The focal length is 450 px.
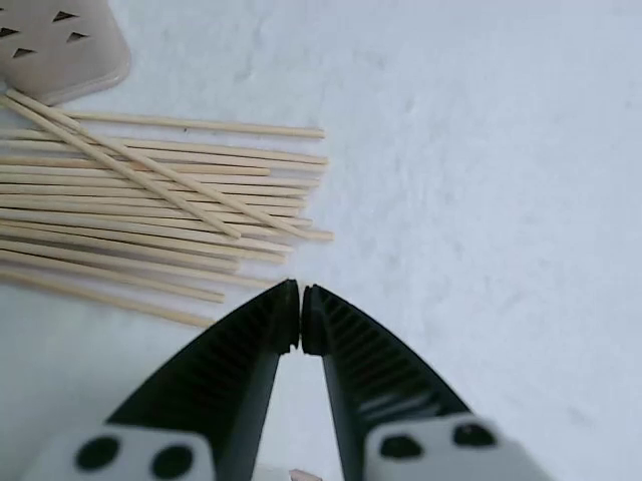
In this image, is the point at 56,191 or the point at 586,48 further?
the point at 586,48

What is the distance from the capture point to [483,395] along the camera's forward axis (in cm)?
27.3

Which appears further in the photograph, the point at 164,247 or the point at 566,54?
the point at 566,54

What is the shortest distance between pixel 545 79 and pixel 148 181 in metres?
0.280

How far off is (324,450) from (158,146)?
202 mm

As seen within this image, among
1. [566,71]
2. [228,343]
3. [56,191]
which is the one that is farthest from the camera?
[566,71]

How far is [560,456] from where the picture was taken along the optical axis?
0.891 feet

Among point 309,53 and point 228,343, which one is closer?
point 228,343

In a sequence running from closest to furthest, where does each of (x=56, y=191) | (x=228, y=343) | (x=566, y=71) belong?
(x=228, y=343) < (x=56, y=191) < (x=566, y=71)

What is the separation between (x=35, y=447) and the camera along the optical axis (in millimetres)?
237

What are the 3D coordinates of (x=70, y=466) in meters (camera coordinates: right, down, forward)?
(-0.038, 0.036, 0.070)

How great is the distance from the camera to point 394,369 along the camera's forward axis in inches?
3.83

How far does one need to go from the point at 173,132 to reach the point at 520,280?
23.7 cm

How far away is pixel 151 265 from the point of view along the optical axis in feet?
0.866

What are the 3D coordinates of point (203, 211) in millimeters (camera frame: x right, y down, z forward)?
(-67, -14, 271)

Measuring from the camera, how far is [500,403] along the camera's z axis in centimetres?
27.3

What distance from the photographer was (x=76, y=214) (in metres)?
0.263

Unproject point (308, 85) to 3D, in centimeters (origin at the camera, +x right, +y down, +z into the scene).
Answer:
(-0.4, -9.8, 30.0)

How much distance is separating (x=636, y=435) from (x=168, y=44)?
383 mm

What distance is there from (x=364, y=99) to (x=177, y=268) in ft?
0.531

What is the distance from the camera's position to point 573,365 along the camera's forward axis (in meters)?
0.284

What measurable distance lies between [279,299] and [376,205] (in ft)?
0.562

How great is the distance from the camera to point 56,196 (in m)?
0.264
